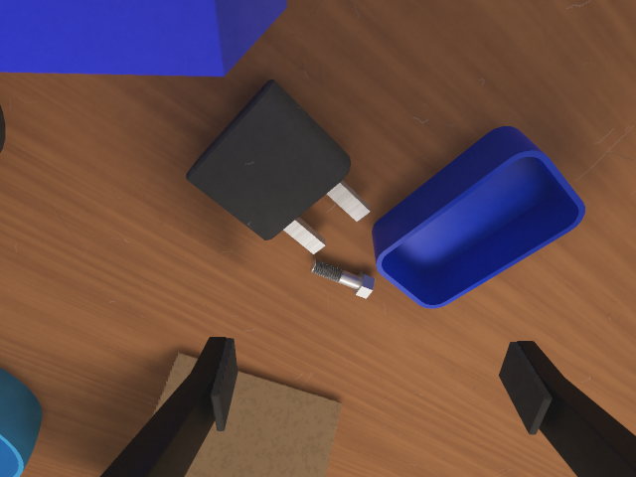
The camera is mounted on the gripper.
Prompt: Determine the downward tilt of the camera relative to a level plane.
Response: 54 degrees

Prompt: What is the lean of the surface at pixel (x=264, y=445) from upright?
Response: 32 degrees

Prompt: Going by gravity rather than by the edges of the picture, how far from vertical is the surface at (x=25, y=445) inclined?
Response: 5 degrees

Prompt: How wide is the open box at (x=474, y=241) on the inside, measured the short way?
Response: 33 mm

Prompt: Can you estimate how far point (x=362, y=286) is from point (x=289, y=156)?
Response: 66 mm

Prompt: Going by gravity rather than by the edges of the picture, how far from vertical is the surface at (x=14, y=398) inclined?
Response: 15 degrees

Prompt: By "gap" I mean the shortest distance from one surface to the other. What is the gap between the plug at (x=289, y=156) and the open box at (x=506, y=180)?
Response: 10 mm

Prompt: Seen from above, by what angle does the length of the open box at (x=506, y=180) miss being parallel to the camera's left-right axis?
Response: 47 degrees

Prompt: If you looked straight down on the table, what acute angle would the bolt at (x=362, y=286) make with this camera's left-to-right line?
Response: 25 degrees

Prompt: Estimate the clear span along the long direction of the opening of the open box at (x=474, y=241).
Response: 60 mm

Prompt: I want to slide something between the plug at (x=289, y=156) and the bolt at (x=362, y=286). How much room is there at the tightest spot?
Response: 8 mm

